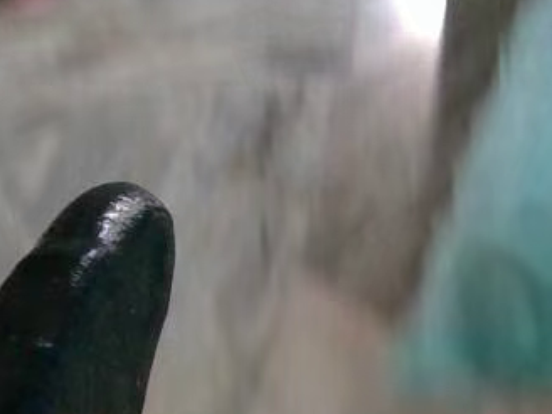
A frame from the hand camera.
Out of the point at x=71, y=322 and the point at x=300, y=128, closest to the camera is the point at x=71, y=322.
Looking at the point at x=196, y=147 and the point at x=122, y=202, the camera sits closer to the point at x=122, y=202.
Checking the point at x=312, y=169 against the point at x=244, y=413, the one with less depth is the point at x=244, y=413.
